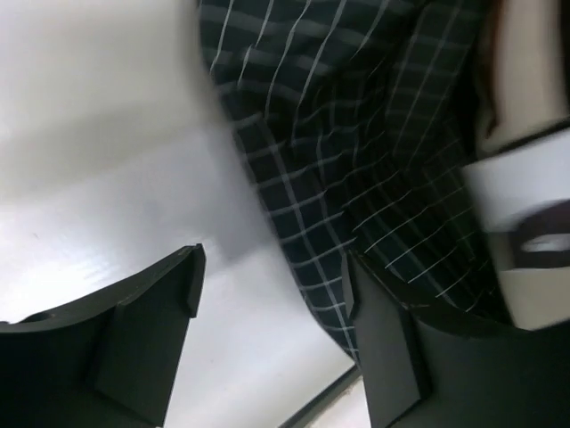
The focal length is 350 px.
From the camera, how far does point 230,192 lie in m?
0.237

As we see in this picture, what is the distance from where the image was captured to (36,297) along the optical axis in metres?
0.182

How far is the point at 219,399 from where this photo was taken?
27.8 cm

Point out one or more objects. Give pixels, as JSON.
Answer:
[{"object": "pillowcase", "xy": [356, 134]}]

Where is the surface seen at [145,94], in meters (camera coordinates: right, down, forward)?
(-0.076, -0.067, 0.189)

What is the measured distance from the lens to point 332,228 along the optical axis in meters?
0.207

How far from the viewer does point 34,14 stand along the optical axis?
0.502 feet

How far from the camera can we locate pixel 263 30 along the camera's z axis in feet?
0.589

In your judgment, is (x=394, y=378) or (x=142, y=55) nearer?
(x=394, y=378)

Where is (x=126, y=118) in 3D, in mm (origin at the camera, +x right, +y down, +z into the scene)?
(-85, -53, 187)

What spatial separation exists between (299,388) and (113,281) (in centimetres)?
21.8

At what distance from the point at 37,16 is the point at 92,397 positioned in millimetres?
167

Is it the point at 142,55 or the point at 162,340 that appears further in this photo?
the point at 142,55

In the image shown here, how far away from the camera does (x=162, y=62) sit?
7.48 inches

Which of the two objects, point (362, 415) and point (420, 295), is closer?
point (420, 295)

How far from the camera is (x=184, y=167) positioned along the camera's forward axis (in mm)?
213

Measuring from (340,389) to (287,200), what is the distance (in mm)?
266
